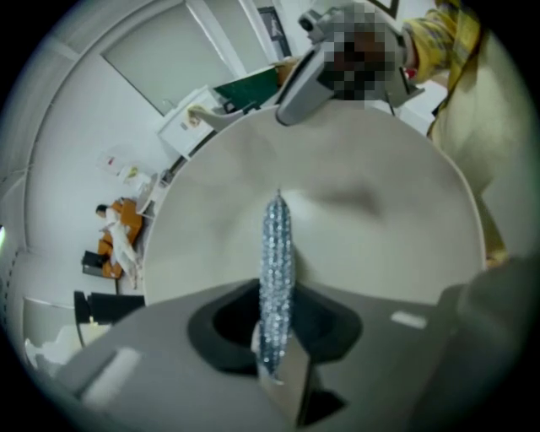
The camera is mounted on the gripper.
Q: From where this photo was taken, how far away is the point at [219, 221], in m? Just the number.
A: 0.180
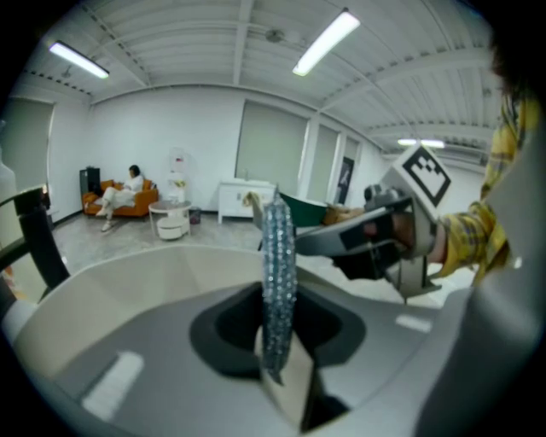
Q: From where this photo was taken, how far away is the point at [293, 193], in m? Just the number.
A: 3.219
